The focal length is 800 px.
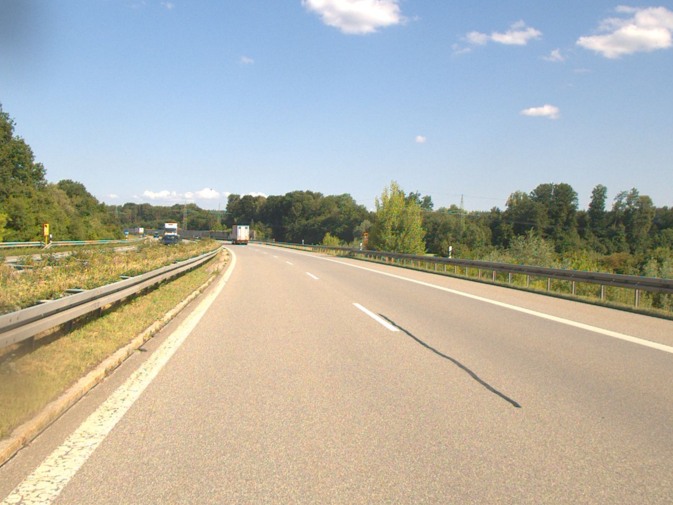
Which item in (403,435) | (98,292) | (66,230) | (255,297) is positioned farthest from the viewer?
(66,230)

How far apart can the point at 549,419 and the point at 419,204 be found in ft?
203

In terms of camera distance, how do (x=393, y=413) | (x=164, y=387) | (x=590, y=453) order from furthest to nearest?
(x=164, y=387) > (x=393, y=413) > (x=590, y=453)

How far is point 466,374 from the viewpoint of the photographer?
9.30m

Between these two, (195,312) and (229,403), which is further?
(195,312)

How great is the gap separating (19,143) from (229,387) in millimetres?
76044

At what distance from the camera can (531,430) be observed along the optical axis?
6.58 meters

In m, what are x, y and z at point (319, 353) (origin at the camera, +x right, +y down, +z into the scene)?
(-0.23, 1.31, 10.93)

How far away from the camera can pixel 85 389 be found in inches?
307

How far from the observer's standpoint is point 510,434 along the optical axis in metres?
6.43

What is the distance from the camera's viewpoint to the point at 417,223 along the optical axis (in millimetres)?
70037

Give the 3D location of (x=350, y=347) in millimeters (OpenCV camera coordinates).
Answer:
(203, 1291, 11435)

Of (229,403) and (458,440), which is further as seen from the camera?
(229,403)

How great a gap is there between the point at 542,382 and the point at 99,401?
467cm

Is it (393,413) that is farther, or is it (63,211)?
(63,211)

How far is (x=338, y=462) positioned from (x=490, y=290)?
1950cm

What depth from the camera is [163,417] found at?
680cm

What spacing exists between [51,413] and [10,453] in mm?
1081

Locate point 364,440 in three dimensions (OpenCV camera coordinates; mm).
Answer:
(213, 1371, 6156)

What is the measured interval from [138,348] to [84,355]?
1.72 m

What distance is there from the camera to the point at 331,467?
18.2 feet

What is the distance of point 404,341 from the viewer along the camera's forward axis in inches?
485

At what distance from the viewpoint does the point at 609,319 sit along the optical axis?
52.4 ft
